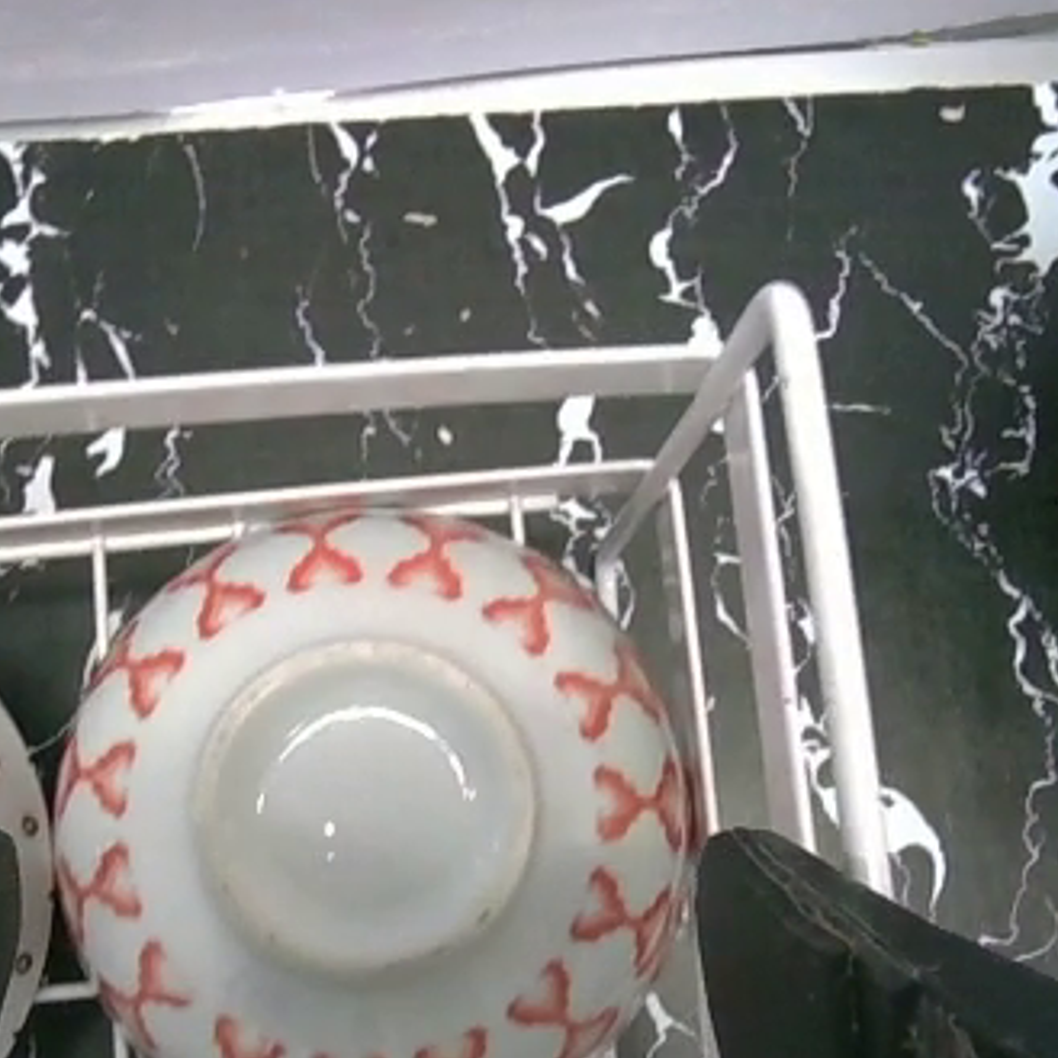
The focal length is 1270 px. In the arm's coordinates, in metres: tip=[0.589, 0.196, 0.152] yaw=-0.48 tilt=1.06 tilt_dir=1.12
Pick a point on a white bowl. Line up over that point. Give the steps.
White bowl: pixel (377, 802)
Spot straight below the gripper: (369, 864)
Error right in the picture ≈ 0.001 m
Error up in the picture ≈ 0.009 m
Picture right, in the arm's axes = (cos(yaw), sin(yaw)) = (cos(-0.48), sin(-0.48)) = (0.887, -0.462)
Picture up, in the arm's axes = (-sin(yaw), cos(yaw)) = (0.462, 0.887)
Move = error right × picture right + error up × picture up = 0.001 × (0.887, -0.462) + 0.009 × (0.462, 0.887) = (0.005, 0.008) m
New position = tip + move = (0.589, 0.196) + (0.005, 0.008) = (0.594, 0.204) m
Length of the move = √(0.005² + 0.008²) = 0.009 m
Lined up already (within 0.02 m)? 0.009 < 0.02, so yes
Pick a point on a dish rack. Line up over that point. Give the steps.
Dish rack: pixel (721, 384)
Spot straight below the gripper: (369, 864)
Error right in the picture ≈ 0.050 m
Error up in the picture ≈ 0.068 m
Picture right, in the arm's axes = (cos(yaw), sin(yaw)) = (cos(-0.48), sin(-0.48)) = (0.887, -0.462)
Picture up, in the arm's axes = (-sin(yaw), cos(yaw)) = (0.462, 0.887)
Move = error right × picture right + error up × picture up = 0.050 × (0.887, -0.462) + 0.068 × (0.462, 0.887) = (0.076, 0.037) m
New position = tip + move = (0.589, 0.196) + (0.076, 0.037) = (0.665, 0.233) m
Length of the move = √(0.076² + 0.037²) = 0.085 m
Lined up already (within 0.02 m)? 0.085 ≥ 0.02, so no
